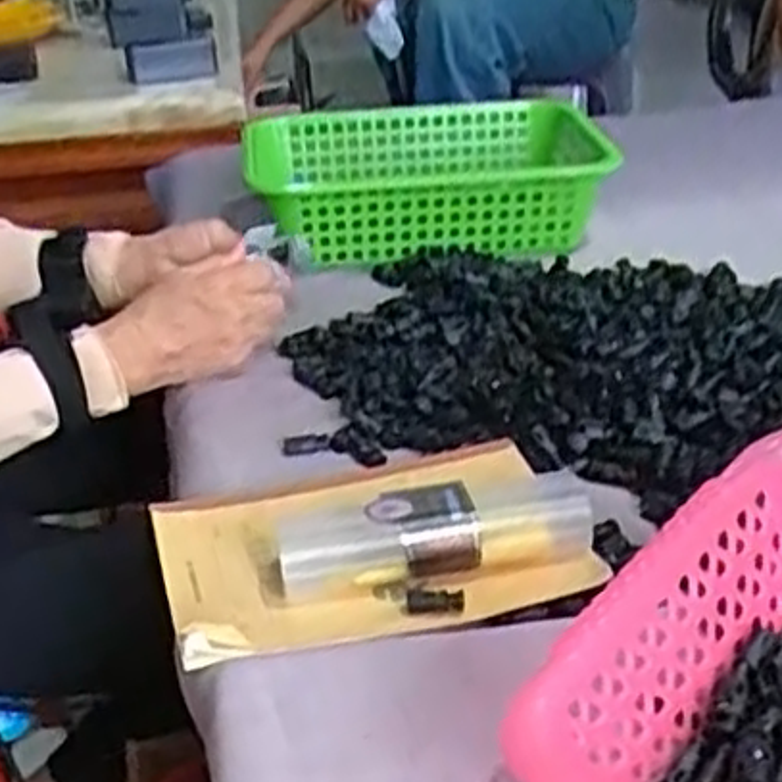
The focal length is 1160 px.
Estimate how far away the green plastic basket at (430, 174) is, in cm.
99.6
